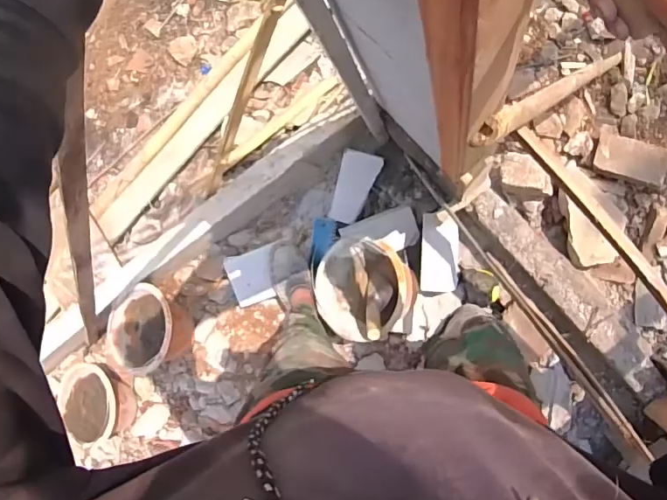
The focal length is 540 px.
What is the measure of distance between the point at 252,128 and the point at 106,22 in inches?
34.74

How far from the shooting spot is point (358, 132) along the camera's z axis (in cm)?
147.0

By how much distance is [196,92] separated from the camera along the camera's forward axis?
5.902 feet

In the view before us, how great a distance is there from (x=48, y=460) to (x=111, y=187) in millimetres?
1744

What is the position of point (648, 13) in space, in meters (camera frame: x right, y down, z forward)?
(0.217, -0.152, 0.292)

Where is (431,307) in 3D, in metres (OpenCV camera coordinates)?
(0.271, 0.161, 1.476)

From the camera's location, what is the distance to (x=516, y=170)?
133.7cm

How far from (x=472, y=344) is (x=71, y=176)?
66.0 cm

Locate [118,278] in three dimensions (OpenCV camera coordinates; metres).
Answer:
(-0.664, 0.096, 1.579)

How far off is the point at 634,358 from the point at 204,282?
1.241 meters

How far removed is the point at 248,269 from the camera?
58.33 inches

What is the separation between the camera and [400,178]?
150.4 centimetres

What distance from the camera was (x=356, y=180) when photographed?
1.481 m

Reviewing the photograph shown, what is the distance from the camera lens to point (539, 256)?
1264 mm

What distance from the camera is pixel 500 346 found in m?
0.798

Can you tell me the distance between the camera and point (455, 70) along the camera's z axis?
451 mm
